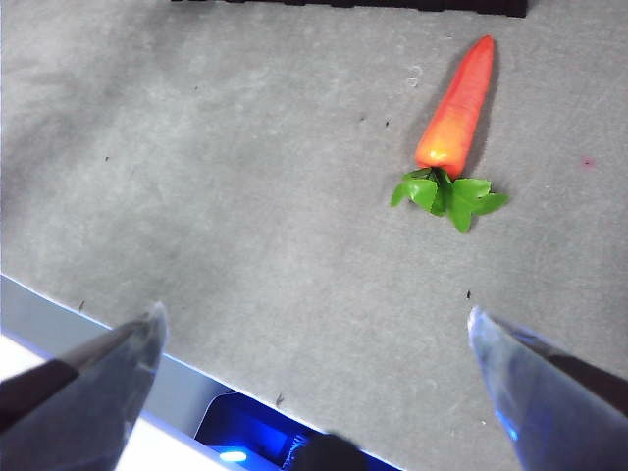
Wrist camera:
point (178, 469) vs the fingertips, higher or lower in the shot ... lower
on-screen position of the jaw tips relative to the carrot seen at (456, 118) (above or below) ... below
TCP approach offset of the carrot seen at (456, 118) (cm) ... 23.4
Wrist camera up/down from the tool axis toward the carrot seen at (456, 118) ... up
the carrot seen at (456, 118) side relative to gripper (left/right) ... right
